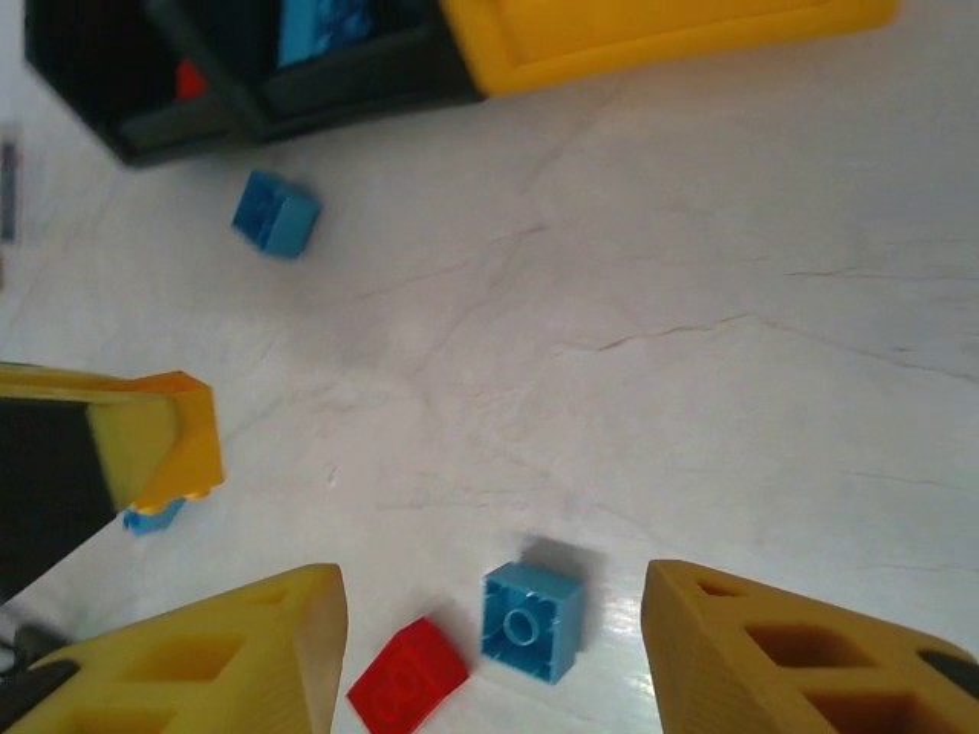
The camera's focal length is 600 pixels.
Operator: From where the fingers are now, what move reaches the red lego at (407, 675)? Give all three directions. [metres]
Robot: Left 0.033 m, down 0.150 m, forward 0.098 m.
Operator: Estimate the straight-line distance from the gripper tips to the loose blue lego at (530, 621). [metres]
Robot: 0.141 m.
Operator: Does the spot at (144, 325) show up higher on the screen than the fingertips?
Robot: Yes.
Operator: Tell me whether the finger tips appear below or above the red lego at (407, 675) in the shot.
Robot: Above.
